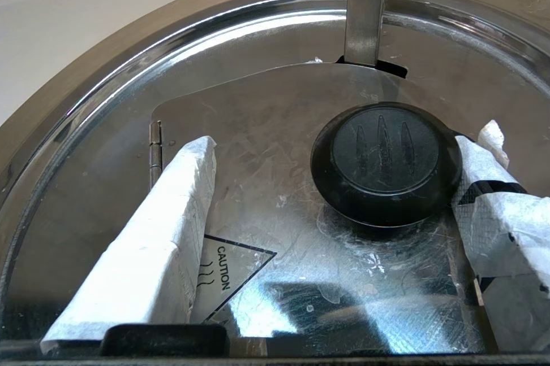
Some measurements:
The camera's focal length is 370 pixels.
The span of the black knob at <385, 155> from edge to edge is 4 cm.
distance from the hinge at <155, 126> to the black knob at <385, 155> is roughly 10 cm
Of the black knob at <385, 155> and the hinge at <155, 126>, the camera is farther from the hinge.
